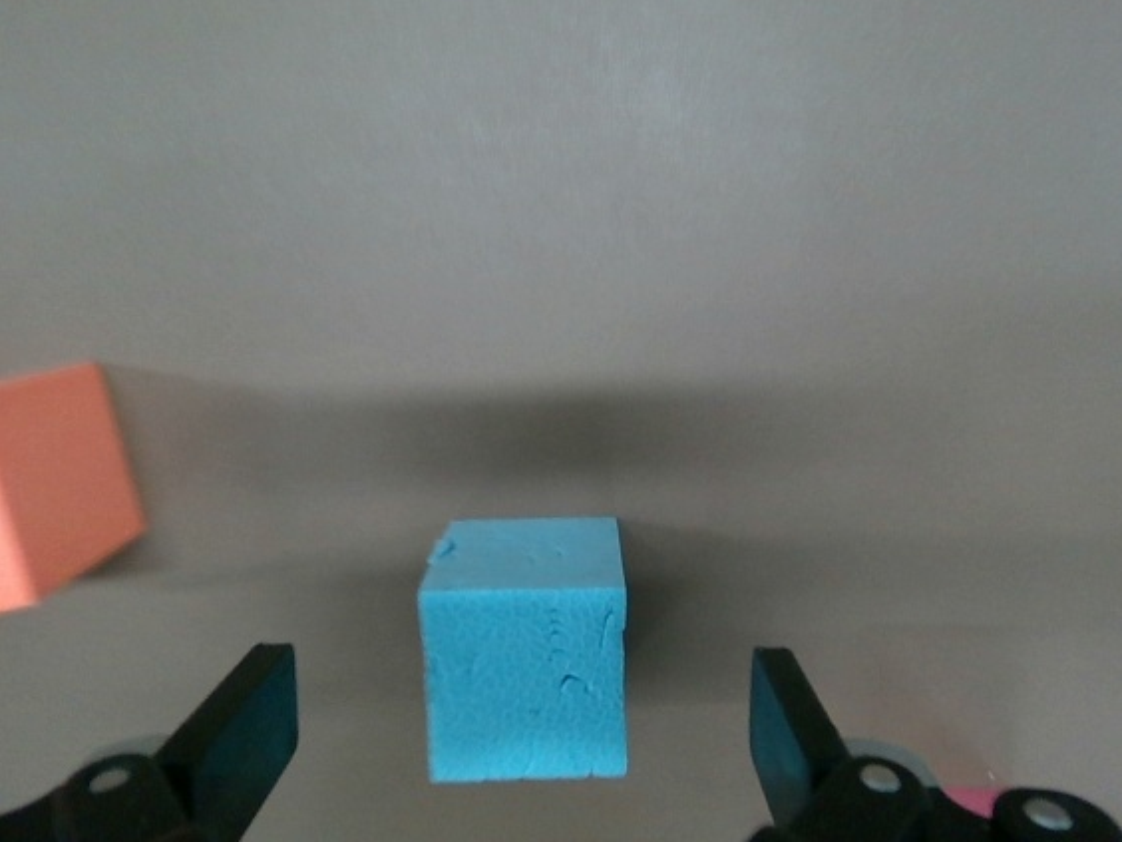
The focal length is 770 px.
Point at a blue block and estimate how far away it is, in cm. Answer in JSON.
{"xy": [522, 598], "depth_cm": 21.5}
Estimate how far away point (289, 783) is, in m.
0.288
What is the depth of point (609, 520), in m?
0.272
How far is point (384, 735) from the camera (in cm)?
28.6
